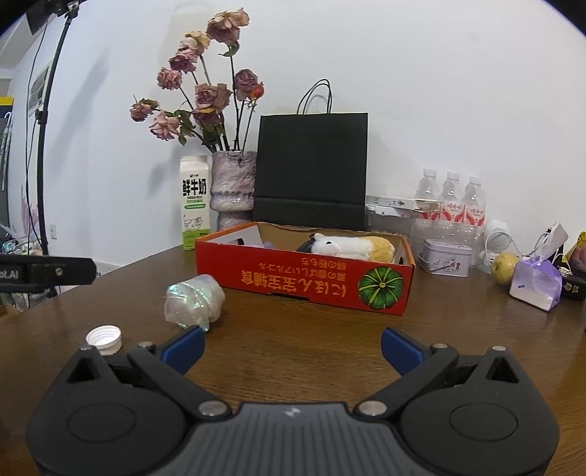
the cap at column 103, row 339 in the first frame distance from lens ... 0.22 m.
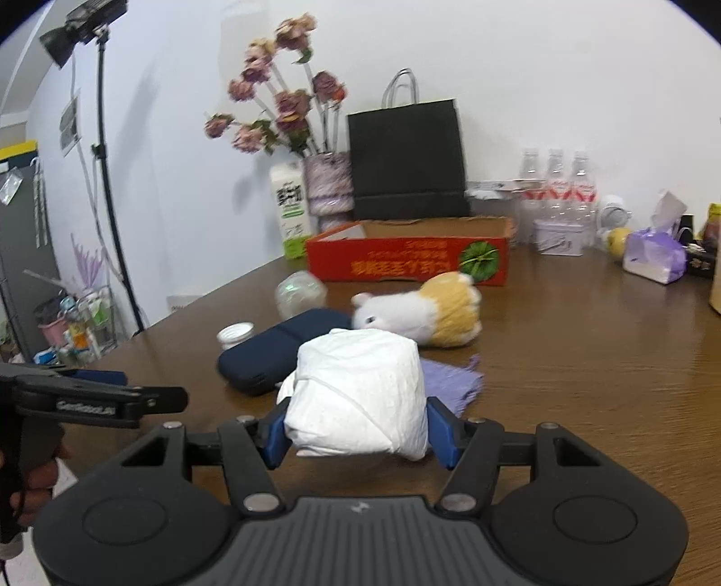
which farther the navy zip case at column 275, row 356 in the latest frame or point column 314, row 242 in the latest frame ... Point column 314, row 242 in the latest frame.
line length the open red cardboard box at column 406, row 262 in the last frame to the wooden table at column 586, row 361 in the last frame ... 0.31 m.
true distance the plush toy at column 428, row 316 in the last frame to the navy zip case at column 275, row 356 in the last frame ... 0.14 m.
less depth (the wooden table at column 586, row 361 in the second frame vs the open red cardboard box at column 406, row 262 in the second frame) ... The wooden table.
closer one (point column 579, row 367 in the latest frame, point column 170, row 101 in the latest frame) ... Point column 579, row 367 in the latest frame.
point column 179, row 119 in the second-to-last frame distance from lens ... 0.55 m.
